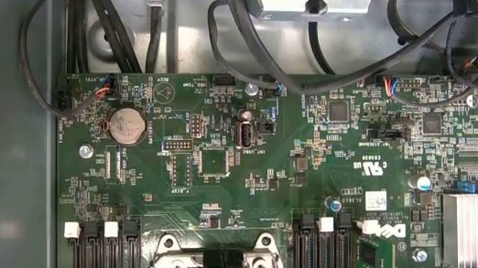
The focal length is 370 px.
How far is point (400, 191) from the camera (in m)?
0.215
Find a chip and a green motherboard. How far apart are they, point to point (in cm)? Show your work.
Chip: at (338, 108), depth ≈ 21.3 cm
Green motherboard: at (210, 160), depth ≈ 20.9 cm
Offset across the image ≈ 8.1 cm
Depth offset = 21.3 − 20.9 = 0.4 cm
Distance = √(offset across the image² + depth offset²) = √(8.1² + 0.4²) = 8.1 cm
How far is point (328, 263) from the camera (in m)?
0.208
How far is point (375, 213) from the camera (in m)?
0.214
